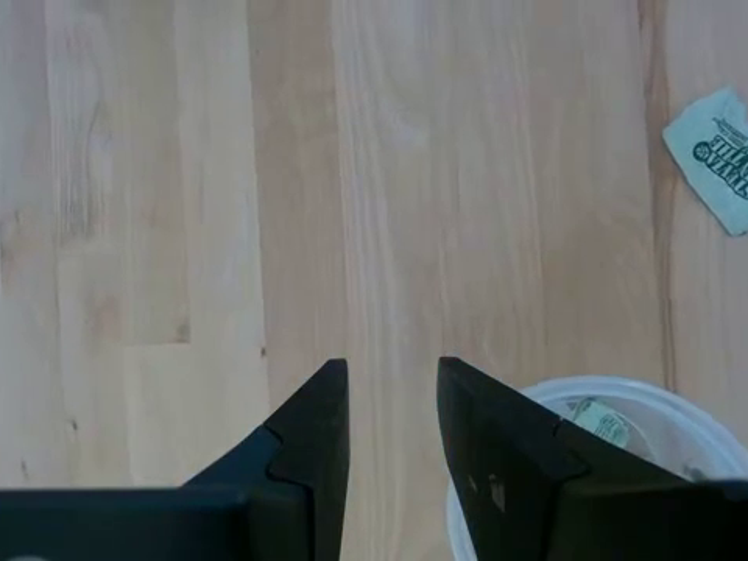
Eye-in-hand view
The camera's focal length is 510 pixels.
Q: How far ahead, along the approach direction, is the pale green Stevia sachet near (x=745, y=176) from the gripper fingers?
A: Approximately 11.3 centimetres.
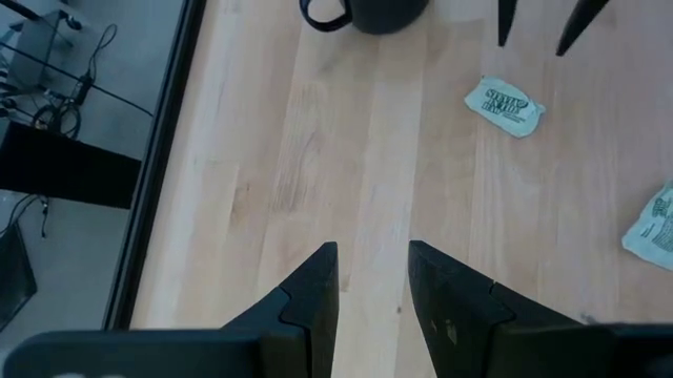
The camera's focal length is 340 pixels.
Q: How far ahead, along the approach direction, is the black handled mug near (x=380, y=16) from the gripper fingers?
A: Approximately 26.6 centimetres.
